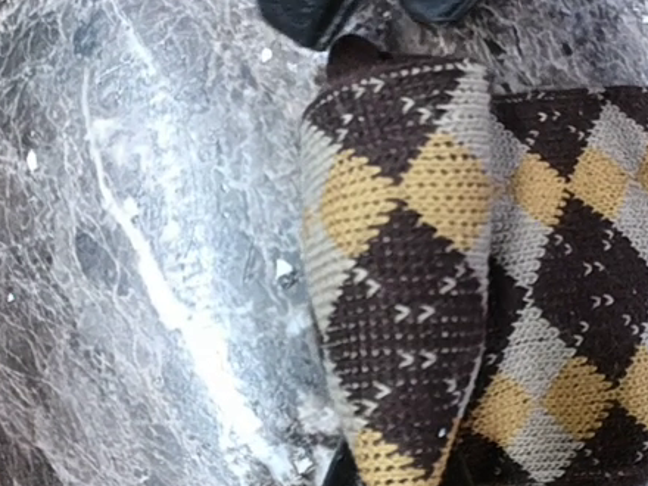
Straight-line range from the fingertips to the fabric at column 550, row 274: 0.041 meters.
